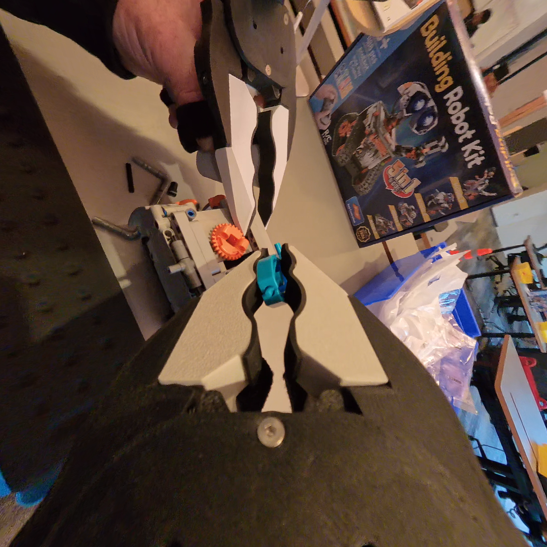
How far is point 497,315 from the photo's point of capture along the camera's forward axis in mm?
4345

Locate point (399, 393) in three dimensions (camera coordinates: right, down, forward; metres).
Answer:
(0.033, 0.032, 0.061)

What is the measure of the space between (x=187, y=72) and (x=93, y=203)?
14.7 centimetres

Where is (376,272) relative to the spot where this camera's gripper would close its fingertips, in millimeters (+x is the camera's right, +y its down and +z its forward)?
(217, 13, 332)

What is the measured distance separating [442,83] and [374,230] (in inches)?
8.48

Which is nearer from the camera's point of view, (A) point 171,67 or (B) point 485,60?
(A) point 171,67

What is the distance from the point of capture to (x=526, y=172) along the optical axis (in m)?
4.652

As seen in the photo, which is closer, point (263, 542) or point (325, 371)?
point (263, 542)

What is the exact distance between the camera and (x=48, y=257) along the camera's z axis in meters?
0.176

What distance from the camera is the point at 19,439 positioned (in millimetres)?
149

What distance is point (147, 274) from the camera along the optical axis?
230 millimetres

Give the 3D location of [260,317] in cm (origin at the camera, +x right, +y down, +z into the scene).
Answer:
(-1.7, 5.7, 29.7)

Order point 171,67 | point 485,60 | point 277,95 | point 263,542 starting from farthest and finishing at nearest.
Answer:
point 485,60
point 277,95
point 171,67
point 263,542

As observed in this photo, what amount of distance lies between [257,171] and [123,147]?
15.7 cm

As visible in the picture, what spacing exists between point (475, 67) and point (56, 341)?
0.533 metres

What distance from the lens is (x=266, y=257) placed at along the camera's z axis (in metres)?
0.118

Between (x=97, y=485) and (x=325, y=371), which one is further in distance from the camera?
(x=325, y=371)

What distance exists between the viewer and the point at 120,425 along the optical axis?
5.4 cm

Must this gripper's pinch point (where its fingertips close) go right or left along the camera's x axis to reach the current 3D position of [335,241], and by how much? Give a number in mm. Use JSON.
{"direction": "right", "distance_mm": 113}

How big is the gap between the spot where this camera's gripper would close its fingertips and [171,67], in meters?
0.139

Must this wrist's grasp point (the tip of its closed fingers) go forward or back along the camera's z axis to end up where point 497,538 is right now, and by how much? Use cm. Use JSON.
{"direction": "back", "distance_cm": 11.3}

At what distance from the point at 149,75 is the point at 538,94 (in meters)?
6.504

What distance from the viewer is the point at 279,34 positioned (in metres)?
0.161

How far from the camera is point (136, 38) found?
0.497ft

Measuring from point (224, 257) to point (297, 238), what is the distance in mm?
220

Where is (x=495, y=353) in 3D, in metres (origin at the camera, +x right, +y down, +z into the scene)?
(1.998, 0.721, 2.064)

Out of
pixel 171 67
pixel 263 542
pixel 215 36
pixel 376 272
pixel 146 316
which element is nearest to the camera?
pixel 263 542
